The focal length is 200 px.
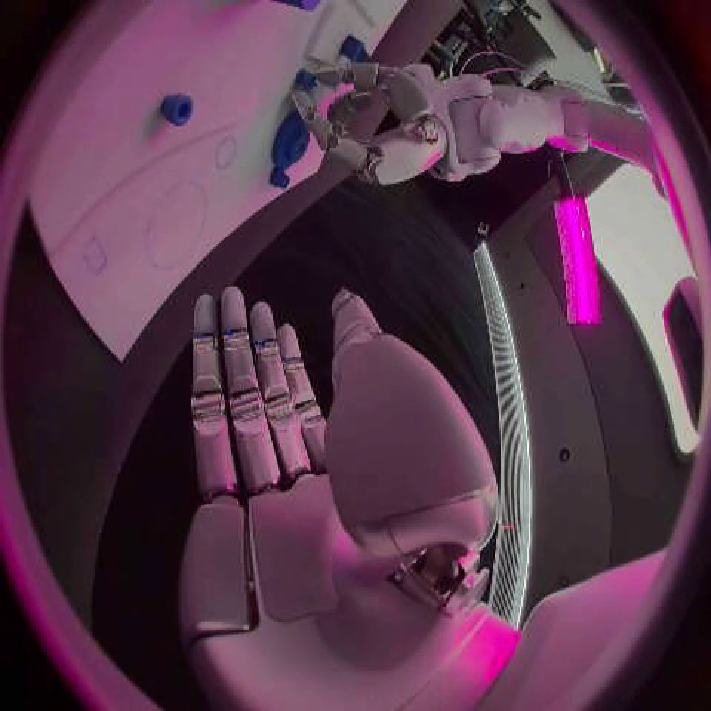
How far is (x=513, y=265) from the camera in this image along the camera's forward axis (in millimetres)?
1951

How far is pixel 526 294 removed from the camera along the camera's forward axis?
1.73 metres

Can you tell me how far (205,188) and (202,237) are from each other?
46 mm

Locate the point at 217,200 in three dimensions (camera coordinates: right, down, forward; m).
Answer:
(-0.127, -0.118, 0.142)

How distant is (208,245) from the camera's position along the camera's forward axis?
6.62 inches

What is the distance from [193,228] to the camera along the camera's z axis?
133mm

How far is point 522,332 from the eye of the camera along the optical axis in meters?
1.71

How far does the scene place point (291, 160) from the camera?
7.38 inches

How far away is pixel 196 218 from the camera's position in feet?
0.42

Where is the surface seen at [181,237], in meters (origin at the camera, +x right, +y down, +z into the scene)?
(-0.147, -0.082, 0.124)

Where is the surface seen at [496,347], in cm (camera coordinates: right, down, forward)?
(170.3, -7.7, 195.7)

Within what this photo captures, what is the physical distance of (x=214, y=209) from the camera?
5.73 inches

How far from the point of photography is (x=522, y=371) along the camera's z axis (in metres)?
1.61
